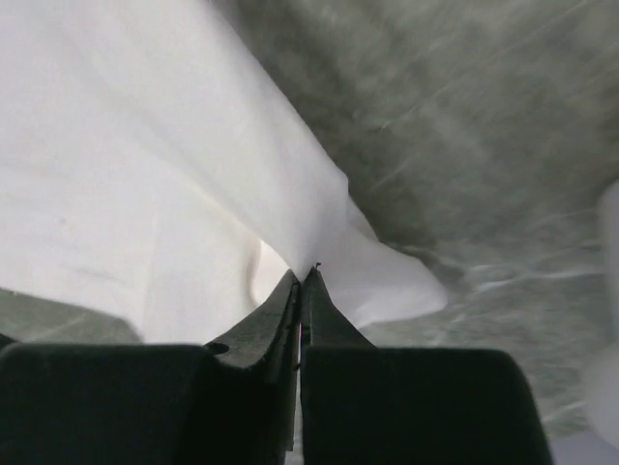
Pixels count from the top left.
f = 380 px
end effector tip to the white cloth at (x=145, y=174) distance (cm):
12.3
